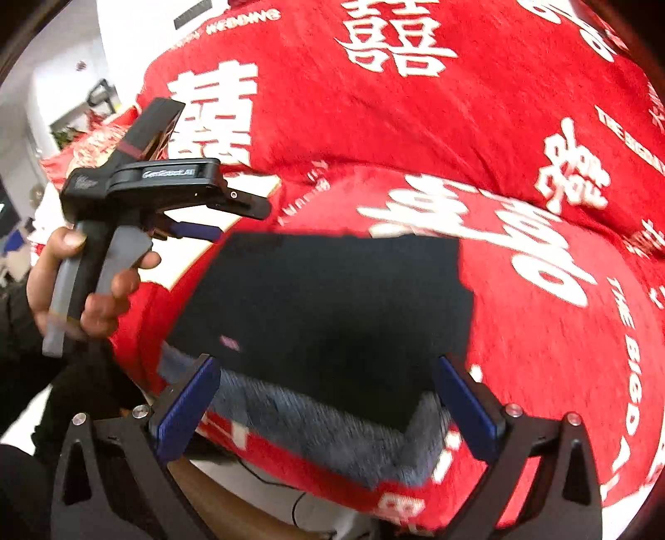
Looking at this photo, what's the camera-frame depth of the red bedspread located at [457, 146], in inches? Looks like 14.8 in.
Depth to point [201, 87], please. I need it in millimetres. Approximately 503 mm.
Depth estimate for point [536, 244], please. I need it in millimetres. The camera is 288 mm from point [536, 244].
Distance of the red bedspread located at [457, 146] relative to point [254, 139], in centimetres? Just about 45.1 cm.
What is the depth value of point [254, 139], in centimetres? Point [254, 139] sits about 53.2 cm away.
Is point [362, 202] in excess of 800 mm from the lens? no
